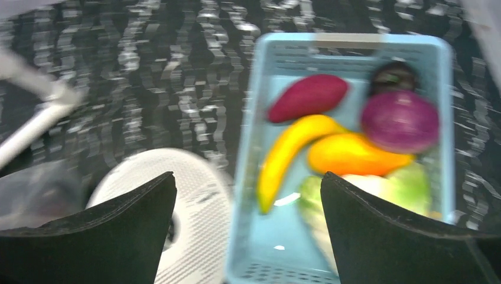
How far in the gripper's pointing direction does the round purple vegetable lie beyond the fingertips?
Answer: 3.5 inches
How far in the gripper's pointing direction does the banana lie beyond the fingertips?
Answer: 4.9 inches
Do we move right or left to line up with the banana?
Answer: Right
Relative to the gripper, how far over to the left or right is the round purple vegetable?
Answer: Right: 5.7 inches
